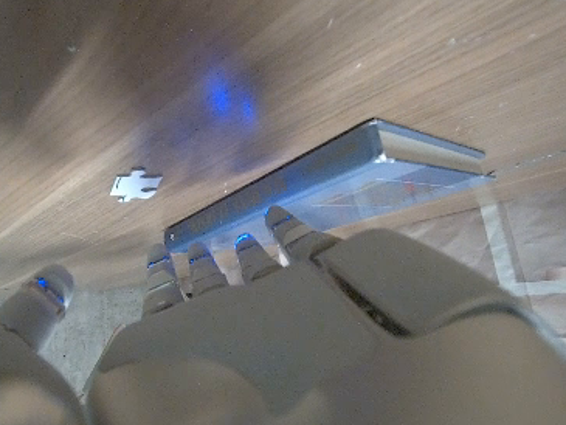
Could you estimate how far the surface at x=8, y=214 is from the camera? 9.0 inches
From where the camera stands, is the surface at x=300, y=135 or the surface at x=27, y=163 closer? the surface at x=27, y=163
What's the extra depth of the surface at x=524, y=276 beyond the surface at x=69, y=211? 13.8 inches
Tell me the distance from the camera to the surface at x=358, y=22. 4.8 inches
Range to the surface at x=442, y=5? 4.9 inches
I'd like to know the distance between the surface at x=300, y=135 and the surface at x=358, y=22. 3.5 inches
